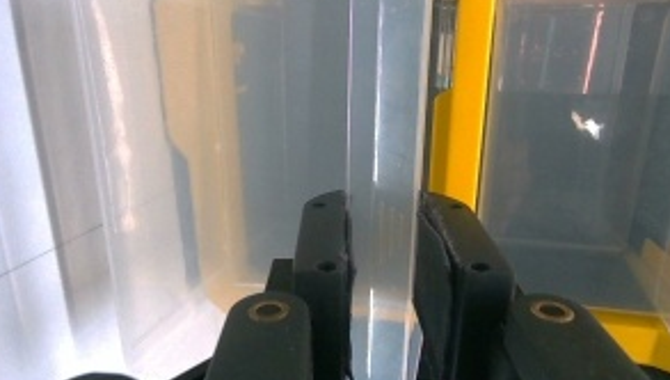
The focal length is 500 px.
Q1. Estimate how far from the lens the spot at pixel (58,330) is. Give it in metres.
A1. 0.148 m.

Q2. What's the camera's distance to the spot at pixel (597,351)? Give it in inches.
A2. 2.4 in.

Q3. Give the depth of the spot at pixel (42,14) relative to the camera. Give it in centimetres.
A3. 13.8 cm.

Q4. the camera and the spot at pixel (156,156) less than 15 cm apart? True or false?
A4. False.

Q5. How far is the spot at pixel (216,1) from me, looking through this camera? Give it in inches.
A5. 7.3 in.

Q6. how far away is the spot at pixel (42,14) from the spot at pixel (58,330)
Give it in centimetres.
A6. 9.0 cm.

